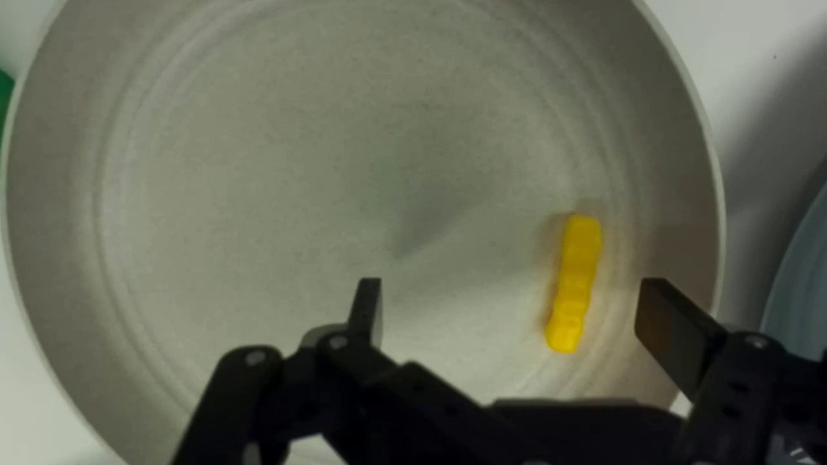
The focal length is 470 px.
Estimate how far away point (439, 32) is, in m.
0.170
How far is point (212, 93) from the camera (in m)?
0.184
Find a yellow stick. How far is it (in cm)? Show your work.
Position in the image: (574, 285)
Edge pixels: (560, 351), (587, 216)
Size in the image = √((587 − 560)² + (351 − 216)²) = 138 px
Actual size ≈ 5.3 cm
Distance from the camera = focal length × actual size ÷ size in the image = 470 × 5.3 ÷ 138 = 18.1 cm
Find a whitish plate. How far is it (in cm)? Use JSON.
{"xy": [258, 162], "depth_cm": 19.0}
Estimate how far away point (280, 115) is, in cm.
18.4
